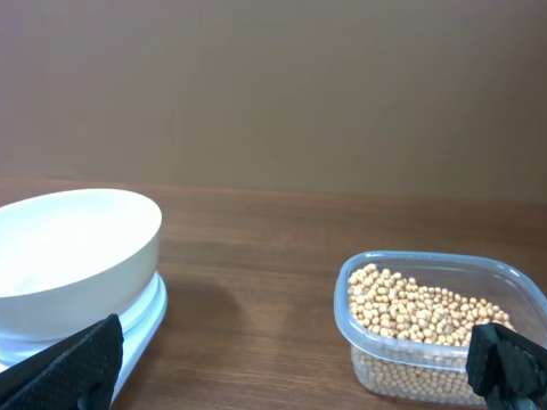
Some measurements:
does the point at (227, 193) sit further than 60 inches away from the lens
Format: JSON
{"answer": false}
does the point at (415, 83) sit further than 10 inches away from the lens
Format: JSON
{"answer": true}
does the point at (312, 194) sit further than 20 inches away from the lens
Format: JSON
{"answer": true}
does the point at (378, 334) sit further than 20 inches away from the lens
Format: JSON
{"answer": false}
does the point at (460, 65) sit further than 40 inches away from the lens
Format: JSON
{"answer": false}
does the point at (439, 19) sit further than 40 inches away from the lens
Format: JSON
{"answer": false}
